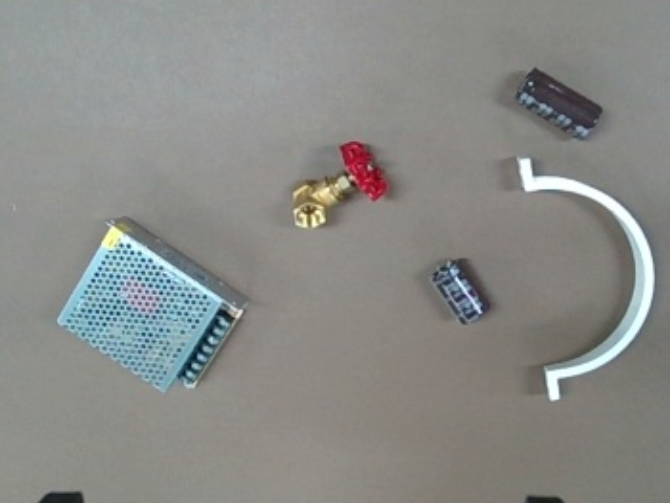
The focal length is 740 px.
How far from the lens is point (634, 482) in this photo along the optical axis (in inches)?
24.49

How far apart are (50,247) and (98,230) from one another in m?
0.05

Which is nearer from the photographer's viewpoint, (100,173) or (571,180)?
(571,180)

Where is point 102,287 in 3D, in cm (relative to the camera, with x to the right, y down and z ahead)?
(-19.4, 3.0, 62.2)

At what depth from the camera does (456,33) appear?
57.7 centimetres

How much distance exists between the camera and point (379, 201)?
1.989 ft

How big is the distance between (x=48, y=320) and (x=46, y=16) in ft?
0.85

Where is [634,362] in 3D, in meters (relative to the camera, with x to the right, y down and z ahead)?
(0.247, 0.092, 0.604)

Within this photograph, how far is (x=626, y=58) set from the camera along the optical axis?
0.56 metres

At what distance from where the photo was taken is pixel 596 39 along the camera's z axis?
22.26 inches

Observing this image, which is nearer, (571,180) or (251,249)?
(571,180)

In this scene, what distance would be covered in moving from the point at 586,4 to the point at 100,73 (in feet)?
1.28

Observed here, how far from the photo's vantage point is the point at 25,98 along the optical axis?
24.63 inches

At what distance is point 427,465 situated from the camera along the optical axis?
641 mm

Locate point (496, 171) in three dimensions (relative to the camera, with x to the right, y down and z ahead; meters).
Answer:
(0.130, -0.064, 0.591)

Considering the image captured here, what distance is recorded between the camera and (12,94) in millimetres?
626

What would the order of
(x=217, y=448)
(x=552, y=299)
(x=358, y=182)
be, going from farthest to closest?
(x=217, y=448) > (x=552, y=299) > (x=358, y=182)

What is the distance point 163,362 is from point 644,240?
40.5 centimetres

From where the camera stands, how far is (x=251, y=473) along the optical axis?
66.1 cm

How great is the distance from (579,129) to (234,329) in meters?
0.33

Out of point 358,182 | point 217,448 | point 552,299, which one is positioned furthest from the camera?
point 217,448

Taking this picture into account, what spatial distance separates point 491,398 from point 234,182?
0.28 meters
